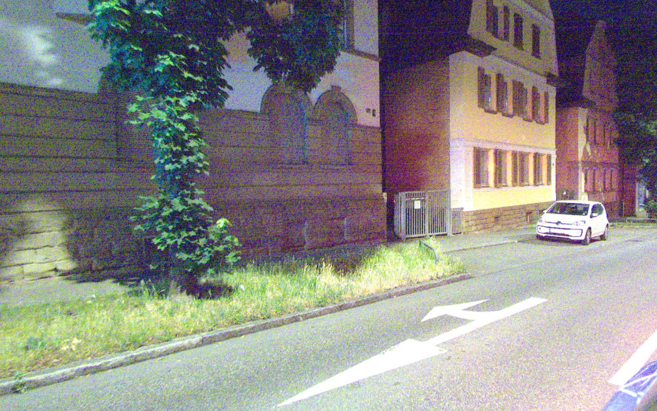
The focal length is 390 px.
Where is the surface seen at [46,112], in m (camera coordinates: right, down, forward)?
(-4.52, -1.43, 6.08)

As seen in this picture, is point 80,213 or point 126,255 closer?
point 80,213

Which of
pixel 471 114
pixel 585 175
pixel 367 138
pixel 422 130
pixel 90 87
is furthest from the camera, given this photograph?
pixel 585 175

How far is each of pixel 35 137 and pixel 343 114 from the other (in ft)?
23.0

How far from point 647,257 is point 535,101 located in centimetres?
1045

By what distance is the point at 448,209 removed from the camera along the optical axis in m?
14.1

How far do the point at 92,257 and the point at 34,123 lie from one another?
2.26 m

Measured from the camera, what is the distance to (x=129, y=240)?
691cm

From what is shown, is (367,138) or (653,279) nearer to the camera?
(653,279)

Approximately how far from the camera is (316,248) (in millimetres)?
9891

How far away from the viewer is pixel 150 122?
14.9ft

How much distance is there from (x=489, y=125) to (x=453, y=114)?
1900 mm

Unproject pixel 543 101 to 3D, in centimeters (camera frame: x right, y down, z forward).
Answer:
(1087, -509, 1970)

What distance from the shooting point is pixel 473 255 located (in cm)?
997

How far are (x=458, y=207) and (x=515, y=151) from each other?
4862 millimetres

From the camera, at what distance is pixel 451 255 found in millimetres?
9880

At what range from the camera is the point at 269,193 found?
8.93m

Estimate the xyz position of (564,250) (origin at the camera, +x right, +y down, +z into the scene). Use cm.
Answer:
(689, 127, 1144)

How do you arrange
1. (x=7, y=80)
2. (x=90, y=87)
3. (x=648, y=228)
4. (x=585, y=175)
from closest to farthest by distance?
(x=7, y=80) → (x=90, y=87) → (x=648, y=228) → (x=585, y=175)

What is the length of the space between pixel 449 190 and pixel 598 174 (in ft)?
59.2

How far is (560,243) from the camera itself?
522 inches

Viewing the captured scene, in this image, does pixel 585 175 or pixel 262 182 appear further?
pixel 585 175

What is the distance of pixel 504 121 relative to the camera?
1668 cm
